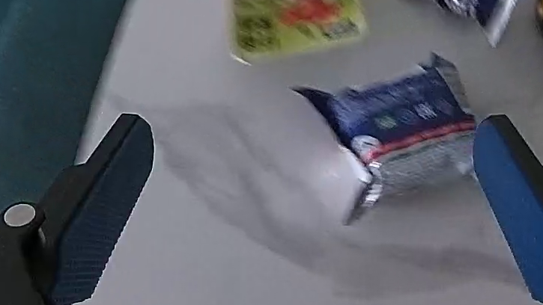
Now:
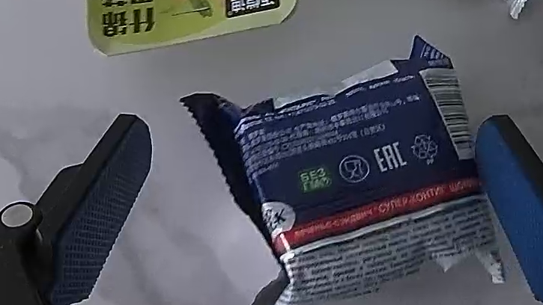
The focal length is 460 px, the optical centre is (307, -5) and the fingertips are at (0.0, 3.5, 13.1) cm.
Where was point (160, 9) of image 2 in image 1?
[279, 33]
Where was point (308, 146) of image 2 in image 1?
[380, 106]
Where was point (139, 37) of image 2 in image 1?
[266, 50]
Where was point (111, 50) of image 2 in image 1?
[248, 58]
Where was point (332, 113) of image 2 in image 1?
[391, 90]
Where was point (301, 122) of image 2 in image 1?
[374, 95]
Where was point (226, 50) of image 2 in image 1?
[319, 58]
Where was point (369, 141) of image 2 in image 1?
[415, 104]
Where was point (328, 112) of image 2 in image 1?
[389, 90]
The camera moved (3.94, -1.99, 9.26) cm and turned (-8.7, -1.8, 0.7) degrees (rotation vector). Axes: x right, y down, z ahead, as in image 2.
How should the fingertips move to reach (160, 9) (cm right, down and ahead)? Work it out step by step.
Match in image 1: (279, 33)
Lens distortion: small
Without the rotation = (279, 33) rotated by (8.7, 1.8, -0.7) degrees = (294, -37)
Parallax in x = 294 − 160 = 134 px
Pixels from centre = 294 − 307 = -13 px
Depth = (focal length × move right − pixels from centre × move ahead) / parallax = (460 × 3.94 − (-13) × 9.26) / 134 = (1812.4 − (-120.38)) / 134 = 1932.78 / 134 = 14.4 cm
Right of the camera ≈ -4.8 cm
Down from the camera ≈ 0.5 cm
Offset = (right, down, depth) − fingertips = (-4.8, 0.5, 14.4) − (0.0, 3.5, 13.1) = (-4.8, -3.0, 1.3) cm
If I closed now, would that point be between the fingertips? no
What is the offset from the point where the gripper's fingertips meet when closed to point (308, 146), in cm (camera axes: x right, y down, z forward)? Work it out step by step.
Match in image 1: (380, 106)
Lens distortion: small
Without the rotation = (380, 106) rotated by (8.7, 1.8, -0.7) degrees = (394, 34)
Parallax in y = 34 − 146 = -112 px
Pixels from centre = 34 − (-5) = 39 px
Depth = (focal length × move down − pixels from centre × move ahead) / parallax = (460 × (-1.99) − 39 × 9.26) / (-112) = (-915.4 − 361.14) / (-112) = -1276.54 / (-112) = 11.4 cm
Right of the camera ≈ 0.0 cm
Down from the camera ≈ 3.9 cm
Offset = (right, down, depth) − fingertips = (0.0, 3.9, 11.4) − (0.0, 3.5, 13.1) = (0.0, 0.4, -1.7) cm
If I closed now, would that point be between the fingertips? yes
